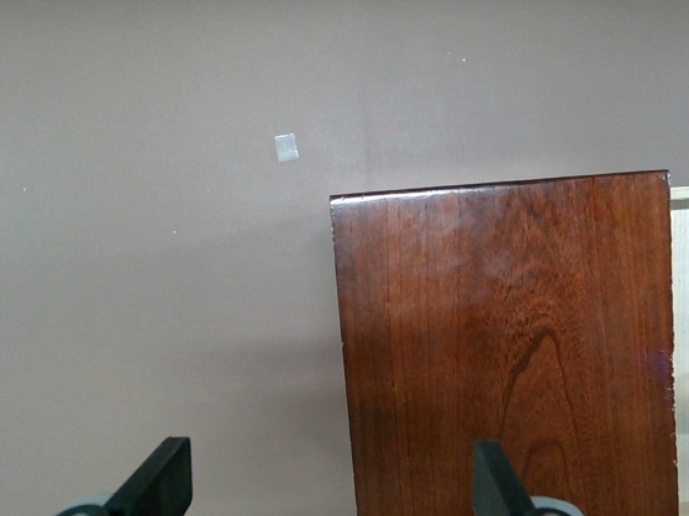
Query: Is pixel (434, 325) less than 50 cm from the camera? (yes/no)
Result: Yes
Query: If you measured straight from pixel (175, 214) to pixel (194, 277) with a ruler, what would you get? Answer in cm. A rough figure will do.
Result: 8 cm
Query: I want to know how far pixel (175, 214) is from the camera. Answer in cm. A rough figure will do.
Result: 58 cm
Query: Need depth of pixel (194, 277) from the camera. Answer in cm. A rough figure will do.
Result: 58 cm
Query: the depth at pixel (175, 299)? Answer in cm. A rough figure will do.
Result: 58 cm
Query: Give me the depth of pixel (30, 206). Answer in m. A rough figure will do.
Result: 0.58 m
